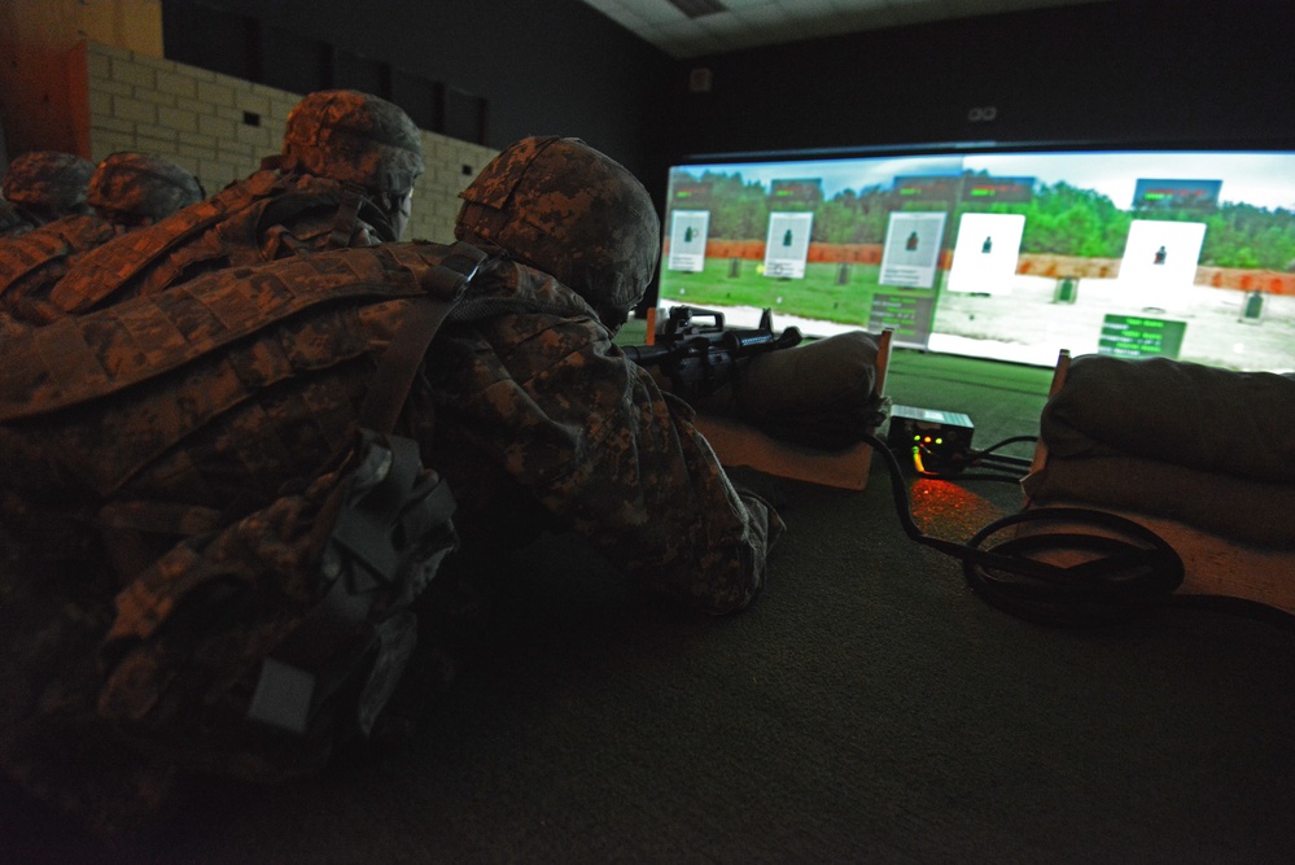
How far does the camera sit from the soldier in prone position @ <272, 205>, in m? 1.364
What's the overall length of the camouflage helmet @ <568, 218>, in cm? 26.7
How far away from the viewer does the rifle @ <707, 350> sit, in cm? 157.3
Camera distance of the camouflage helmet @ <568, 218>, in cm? 100.6
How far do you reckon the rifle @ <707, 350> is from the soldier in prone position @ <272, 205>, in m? 0.854
